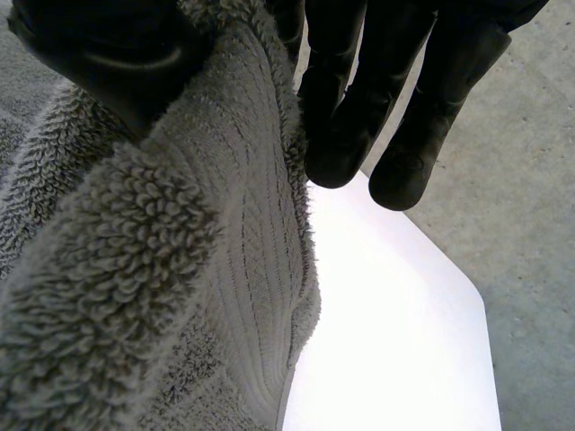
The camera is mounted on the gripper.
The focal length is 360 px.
**30 centimeters — is point 555,65 closer than that to the camera?**
no

**Estimate the real-world distance between point 461,285 and point 402,227. Reply in plain English.**
approx 14.5 centimeters

**Between point 461,285 and point 453,334, which is at greater depth? Reply in plain English.**
Point 461,285 is the farther one.

**For this image, determine the depth of point 397,284. Reply in plain English.**
49.8 centimeters.

**Range to point 460,297? Reply in plain English.**
Approximately 58.8 centimeters.

**Depth reading at point 561,116? Reply in plain English.**
53.7 centimeters from the camera.

**What is the distance between the camera and point 402,227? Reply in plain English.**
The camera is 62.0 centimeters from point 402,227.

